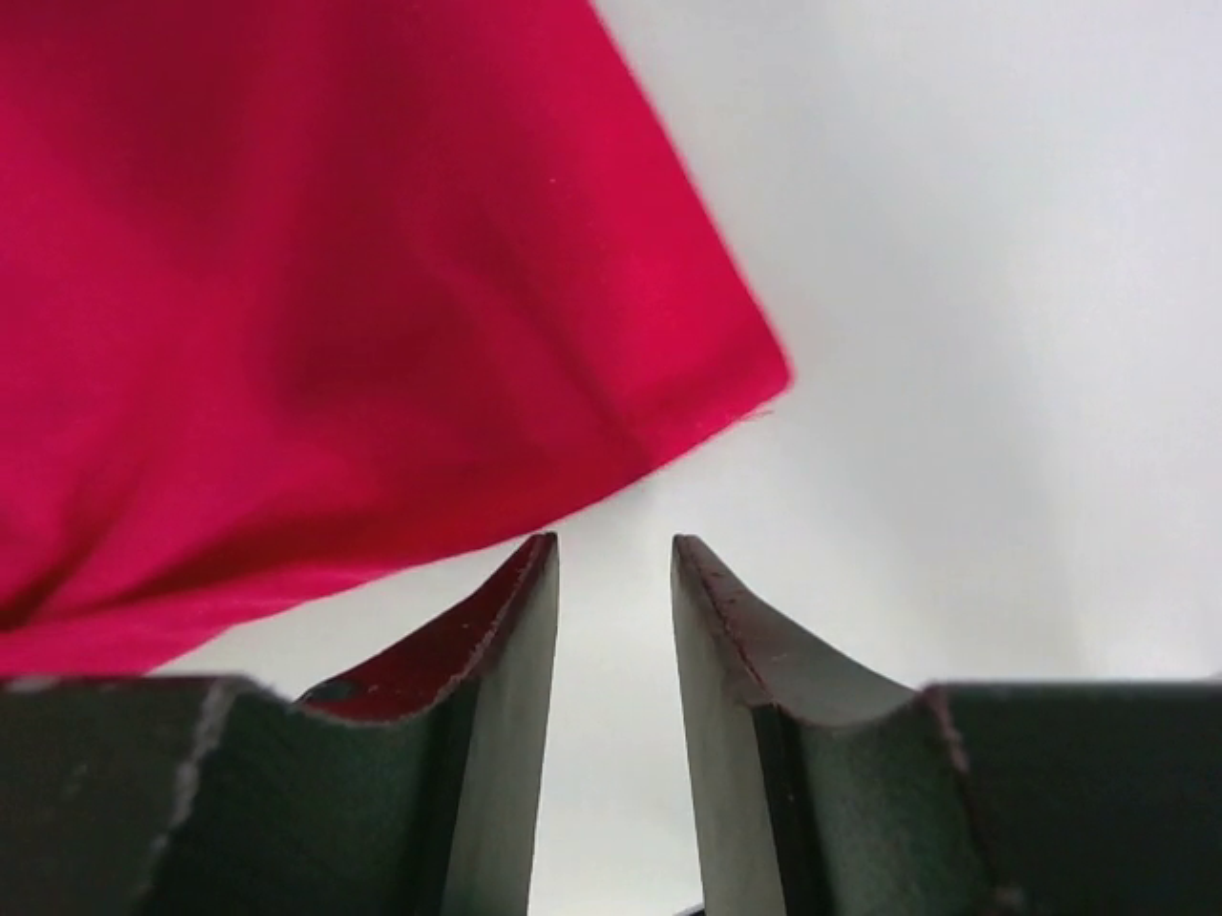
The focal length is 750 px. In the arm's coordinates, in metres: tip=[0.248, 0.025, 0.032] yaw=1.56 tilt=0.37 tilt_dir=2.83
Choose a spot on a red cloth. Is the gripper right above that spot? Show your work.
Red cloth: at (371, 287)
Where the gripper would land: (605, 502)
Gap right in the image ≈ -0.042 m
Gap up in the image ≈ 0.051 m
Image right, in the arm's axes = (cos(yaw), sin(yaw)) = (cos(1.56), sin(1.56)) = (0.011, 1.000)
Image up, in the arm's axes = (-sin(yaw), cos(yaw)) = (-1.000, 0.011)
Move = gap right * image right + gap up * image up = -0.042 * (0.011, 1.000) + 0.051 * (-1.000, 0.011) = (-0.051, -0.041) m
Goal = tip + move = (0.248, 0.025) + (-0.051, -0.041) = (0.197, -0.016) m
Distance to move = sqrt((-0.051)^2 + (-0.041)^2) = 0.065 m
Lined up (within 0.02 m)? 0.065 >= 0.02, so no
